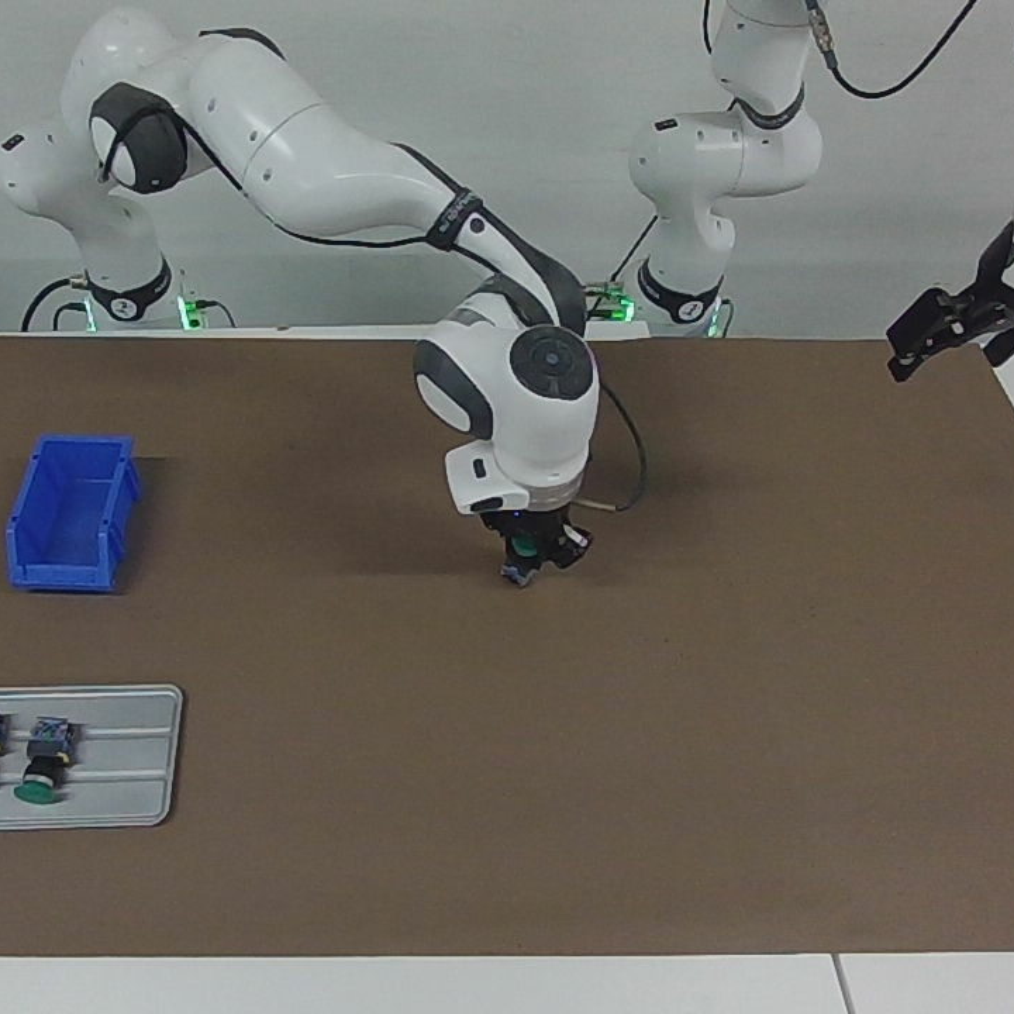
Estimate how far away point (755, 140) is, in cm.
109.9
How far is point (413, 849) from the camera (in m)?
0.84
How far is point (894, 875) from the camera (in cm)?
82.7
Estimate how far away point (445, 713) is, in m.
0.92
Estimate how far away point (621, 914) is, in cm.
80.2
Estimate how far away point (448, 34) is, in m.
1.51
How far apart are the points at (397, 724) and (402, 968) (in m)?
0.23
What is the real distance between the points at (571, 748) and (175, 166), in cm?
70.2
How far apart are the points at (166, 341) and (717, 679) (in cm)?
84.9
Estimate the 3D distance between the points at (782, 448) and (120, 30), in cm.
91.4
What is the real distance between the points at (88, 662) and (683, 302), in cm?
96.8
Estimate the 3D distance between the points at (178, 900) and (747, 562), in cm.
72.1
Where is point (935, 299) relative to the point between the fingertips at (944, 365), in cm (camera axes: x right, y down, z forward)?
-6.5, -3.6, -9.3
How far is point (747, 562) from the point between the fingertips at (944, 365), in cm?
33.1
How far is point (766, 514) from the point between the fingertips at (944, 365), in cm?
33.4
